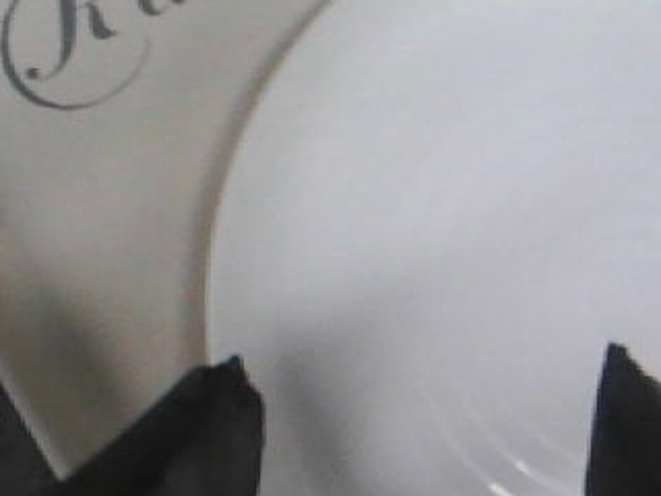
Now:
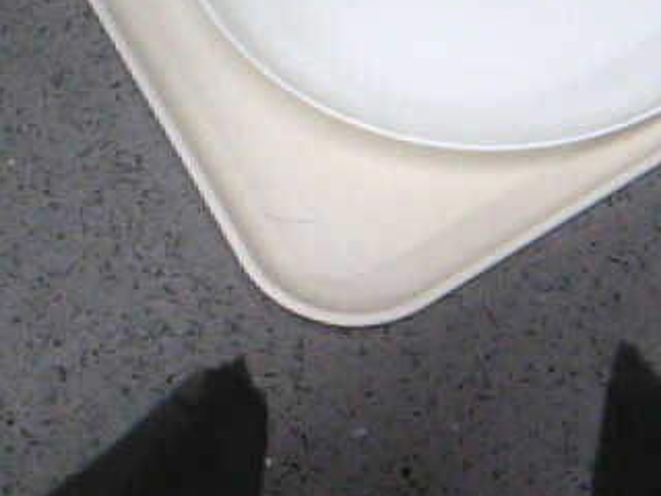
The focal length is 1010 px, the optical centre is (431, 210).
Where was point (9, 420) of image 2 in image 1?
out of view
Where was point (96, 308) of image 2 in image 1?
out of view
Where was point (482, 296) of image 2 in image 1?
out of view
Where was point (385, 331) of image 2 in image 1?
out of view
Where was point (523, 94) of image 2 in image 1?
out of view
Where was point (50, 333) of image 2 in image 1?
out of view
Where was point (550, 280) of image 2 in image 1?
out of view
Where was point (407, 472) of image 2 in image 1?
out of view
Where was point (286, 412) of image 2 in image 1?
out of view
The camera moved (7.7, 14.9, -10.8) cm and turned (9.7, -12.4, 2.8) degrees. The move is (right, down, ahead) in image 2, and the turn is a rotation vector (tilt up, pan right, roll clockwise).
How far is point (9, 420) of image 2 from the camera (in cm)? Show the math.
In image 1: out of view, so can't triangulate
Estimated depth ≈ 25.7 cm
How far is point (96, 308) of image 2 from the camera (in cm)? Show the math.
In image 1: out of view, so can't triangulate
Estimated depth ≈ 26.8 cm
